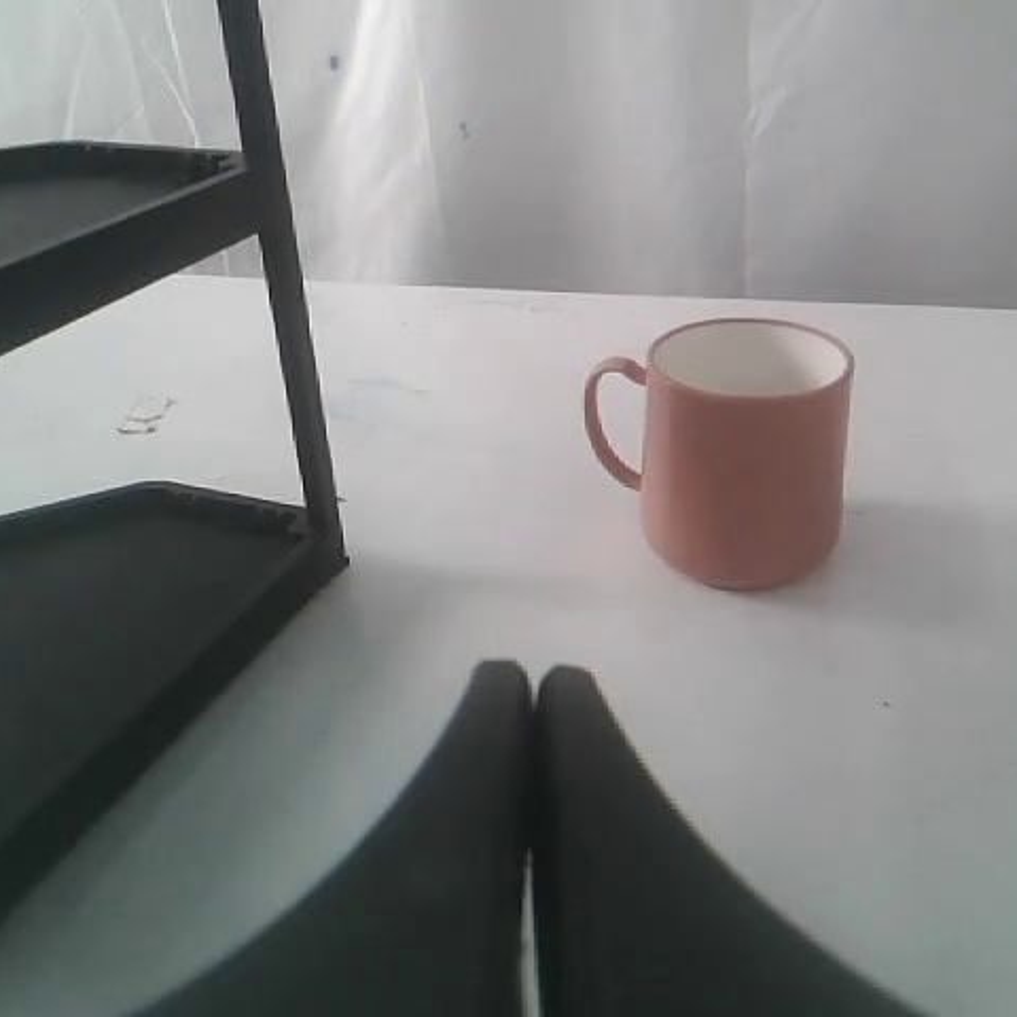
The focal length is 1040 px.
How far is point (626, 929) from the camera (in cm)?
6.9
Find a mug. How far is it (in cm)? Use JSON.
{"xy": [738, 482], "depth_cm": 40.6}
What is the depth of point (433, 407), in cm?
60.1
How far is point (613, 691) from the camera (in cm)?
38.5
